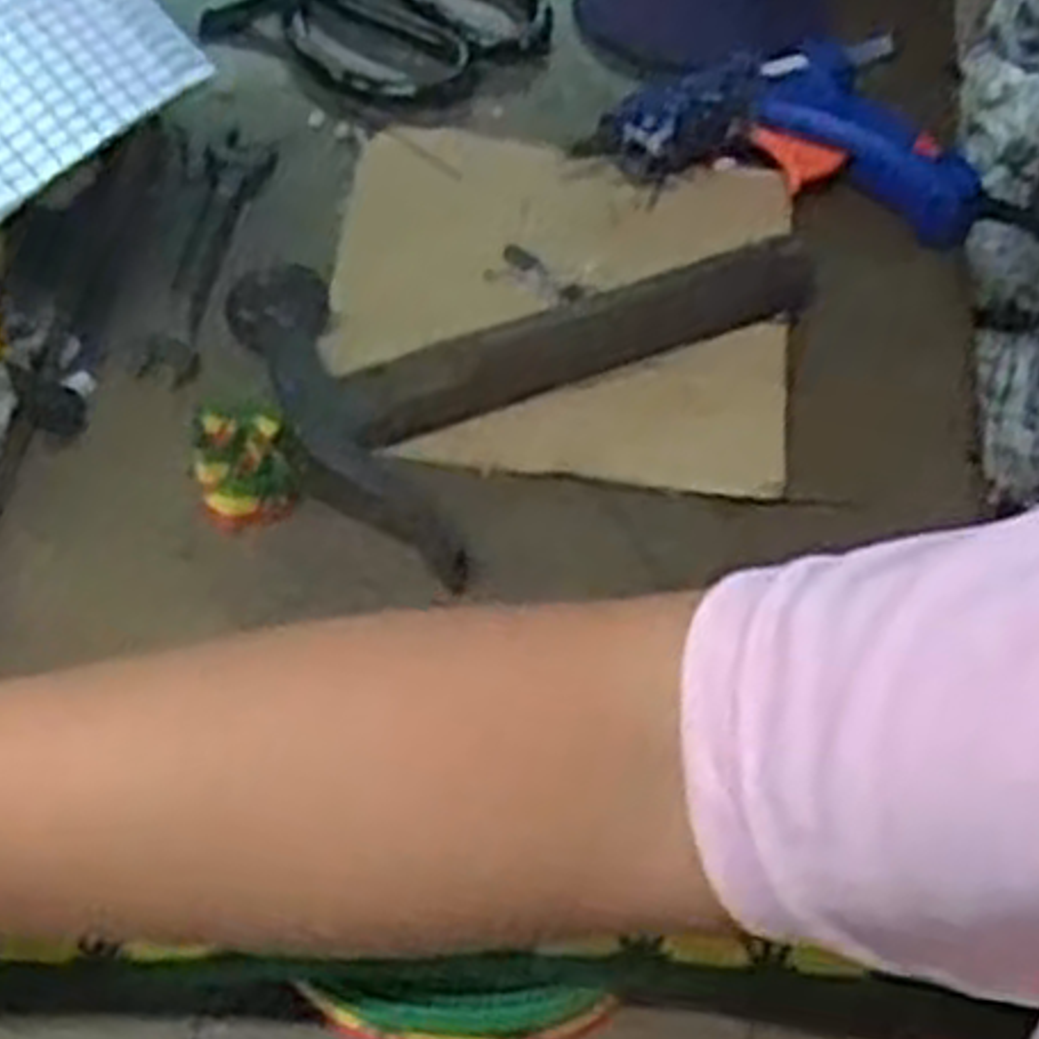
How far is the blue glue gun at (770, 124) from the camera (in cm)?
62.2
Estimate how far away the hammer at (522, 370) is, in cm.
54.3
